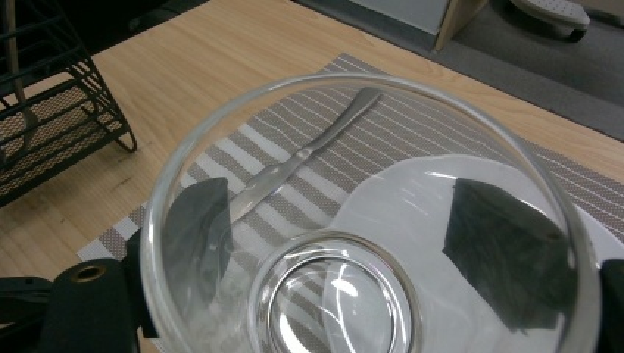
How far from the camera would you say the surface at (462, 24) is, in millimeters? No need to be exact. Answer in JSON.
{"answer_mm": 1481}

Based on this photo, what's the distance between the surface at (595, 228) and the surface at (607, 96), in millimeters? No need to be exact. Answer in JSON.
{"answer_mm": 1465}

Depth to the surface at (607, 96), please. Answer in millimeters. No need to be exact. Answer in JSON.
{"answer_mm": 1241}

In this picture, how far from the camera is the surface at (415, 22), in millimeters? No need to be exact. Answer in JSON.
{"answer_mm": 1361}

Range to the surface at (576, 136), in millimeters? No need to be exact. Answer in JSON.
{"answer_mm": 283}

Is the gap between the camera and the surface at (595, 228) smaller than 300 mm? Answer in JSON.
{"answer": true}

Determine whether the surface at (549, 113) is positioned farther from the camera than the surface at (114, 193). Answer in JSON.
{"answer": true}

